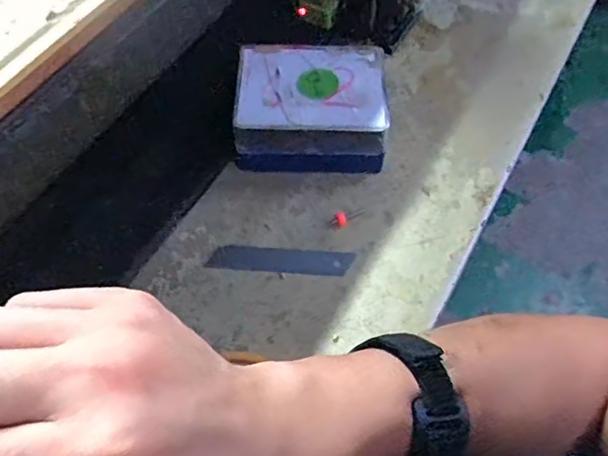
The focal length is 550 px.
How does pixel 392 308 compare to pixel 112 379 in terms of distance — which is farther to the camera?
pixel 392 308

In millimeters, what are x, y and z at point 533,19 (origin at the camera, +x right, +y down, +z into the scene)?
(210, -191, 497)

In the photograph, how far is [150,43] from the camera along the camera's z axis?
0.897 feet

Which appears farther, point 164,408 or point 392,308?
point 392,308

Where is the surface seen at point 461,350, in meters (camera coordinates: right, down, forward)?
(0.082, 0.064, 0.286)

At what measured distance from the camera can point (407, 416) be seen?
249 mm

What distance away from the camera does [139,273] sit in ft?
1.203

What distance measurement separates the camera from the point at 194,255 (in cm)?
37.9

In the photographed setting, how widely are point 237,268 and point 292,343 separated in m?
0.065

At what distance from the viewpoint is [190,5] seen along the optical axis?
0.288 metres

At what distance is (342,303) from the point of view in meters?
0.360

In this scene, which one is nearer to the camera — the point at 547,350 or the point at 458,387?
the point at 458,387

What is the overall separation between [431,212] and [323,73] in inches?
4.98

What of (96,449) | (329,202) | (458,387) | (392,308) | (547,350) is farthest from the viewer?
(329,202)

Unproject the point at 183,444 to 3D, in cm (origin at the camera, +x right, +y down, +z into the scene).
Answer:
(-3.7, 6.7, 17.1)

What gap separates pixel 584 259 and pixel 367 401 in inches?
12.39

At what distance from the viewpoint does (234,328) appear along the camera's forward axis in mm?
349

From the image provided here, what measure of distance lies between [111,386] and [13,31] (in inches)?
6.38

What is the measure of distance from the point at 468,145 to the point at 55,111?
11.64 inches

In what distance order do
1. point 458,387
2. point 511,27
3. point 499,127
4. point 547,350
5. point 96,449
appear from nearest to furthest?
point 96,449 < point 458,387 < point 547,350 < point 499,127 < point 511,27

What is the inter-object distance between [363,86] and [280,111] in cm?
6.2

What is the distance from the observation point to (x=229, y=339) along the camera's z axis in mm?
345

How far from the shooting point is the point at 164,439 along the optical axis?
0.167m
